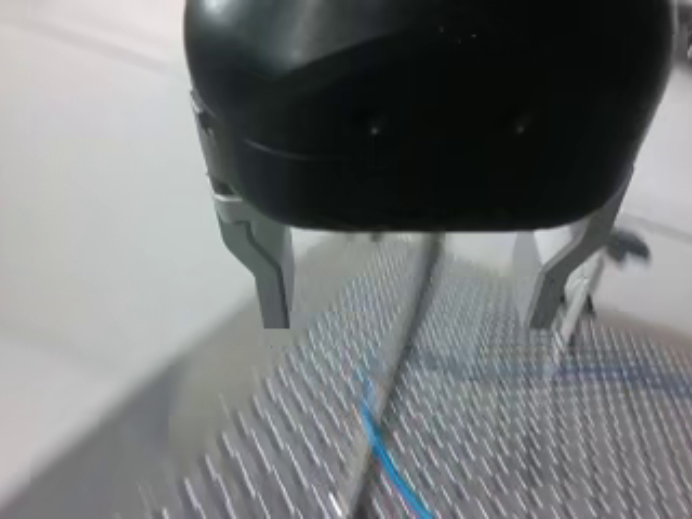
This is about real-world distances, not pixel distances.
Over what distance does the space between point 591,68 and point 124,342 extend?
151.7cm

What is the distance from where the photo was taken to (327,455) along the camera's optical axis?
13.65 inches

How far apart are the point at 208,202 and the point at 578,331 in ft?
2.95

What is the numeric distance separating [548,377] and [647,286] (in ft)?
2.45

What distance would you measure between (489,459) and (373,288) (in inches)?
9.02

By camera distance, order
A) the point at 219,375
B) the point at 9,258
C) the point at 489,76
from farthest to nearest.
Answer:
the point at 9,258 → the point at 219,375 → the point at 489,76

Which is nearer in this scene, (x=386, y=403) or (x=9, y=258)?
(x=386, y=403)

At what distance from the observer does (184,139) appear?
4.298 ft

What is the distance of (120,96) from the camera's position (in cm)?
132.4

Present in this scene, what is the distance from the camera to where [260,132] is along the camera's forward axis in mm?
83

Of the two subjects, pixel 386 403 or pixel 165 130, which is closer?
pixel 386 403

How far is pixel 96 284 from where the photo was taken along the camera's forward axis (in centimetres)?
146.0

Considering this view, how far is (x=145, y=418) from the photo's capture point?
335 mm

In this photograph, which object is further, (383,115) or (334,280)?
(334,280)

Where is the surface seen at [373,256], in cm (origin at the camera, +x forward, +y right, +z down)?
(66.8, 2.8, -0.3)

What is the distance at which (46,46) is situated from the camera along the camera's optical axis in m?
1.34

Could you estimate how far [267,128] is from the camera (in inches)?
3.23

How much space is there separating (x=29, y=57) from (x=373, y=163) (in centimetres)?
148.4

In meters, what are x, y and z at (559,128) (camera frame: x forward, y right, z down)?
(0.080, 0.026, -0.016)

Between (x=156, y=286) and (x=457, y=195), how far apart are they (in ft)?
4.59

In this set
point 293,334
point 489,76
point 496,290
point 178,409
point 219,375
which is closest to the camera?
point 489,76

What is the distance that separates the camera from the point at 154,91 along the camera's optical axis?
4.270ft

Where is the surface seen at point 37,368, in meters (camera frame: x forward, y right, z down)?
(1.465, -0.681, 0.242)
